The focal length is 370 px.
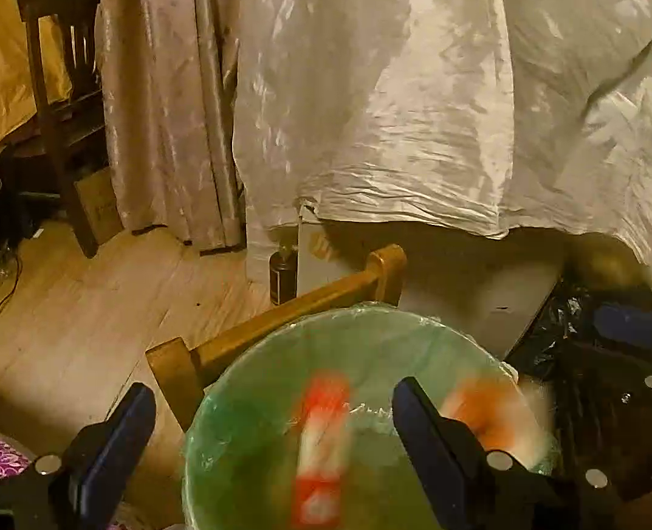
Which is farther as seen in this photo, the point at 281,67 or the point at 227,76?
the point at 227,76

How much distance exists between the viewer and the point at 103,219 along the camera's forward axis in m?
1.147

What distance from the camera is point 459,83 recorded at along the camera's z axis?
32.0 centimetres

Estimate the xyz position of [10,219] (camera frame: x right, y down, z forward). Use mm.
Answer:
(-1195, -206, 1047)

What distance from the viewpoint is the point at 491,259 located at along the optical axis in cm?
60.3

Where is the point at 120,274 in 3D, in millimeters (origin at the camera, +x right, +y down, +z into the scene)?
(-659, 22, 1071)

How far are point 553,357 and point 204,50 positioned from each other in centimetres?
108.3

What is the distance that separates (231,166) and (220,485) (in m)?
0.958

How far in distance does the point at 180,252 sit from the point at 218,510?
107.7cm

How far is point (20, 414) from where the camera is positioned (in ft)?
2.131

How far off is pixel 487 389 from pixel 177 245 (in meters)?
1.139

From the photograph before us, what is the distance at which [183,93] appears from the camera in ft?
2.937

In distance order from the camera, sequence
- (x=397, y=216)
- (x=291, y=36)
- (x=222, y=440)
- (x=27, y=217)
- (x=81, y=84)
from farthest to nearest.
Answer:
(x=27, y=217)
(x=81, y=84)
(x=291, y=36)
(x=397, y=216)
(x=222, y=440)

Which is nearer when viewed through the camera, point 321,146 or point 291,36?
point 321,146

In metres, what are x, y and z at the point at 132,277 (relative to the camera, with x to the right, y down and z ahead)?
(-0.607, 0.032, 1.062)

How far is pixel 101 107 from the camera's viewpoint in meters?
1.003

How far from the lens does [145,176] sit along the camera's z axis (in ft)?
3.621

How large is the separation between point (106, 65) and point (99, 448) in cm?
116.3

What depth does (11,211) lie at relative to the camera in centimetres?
103.5

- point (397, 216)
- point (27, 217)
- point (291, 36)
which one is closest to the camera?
point (397, 216)

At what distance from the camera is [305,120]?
610 millimetres

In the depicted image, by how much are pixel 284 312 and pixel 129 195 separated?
1.047 meters
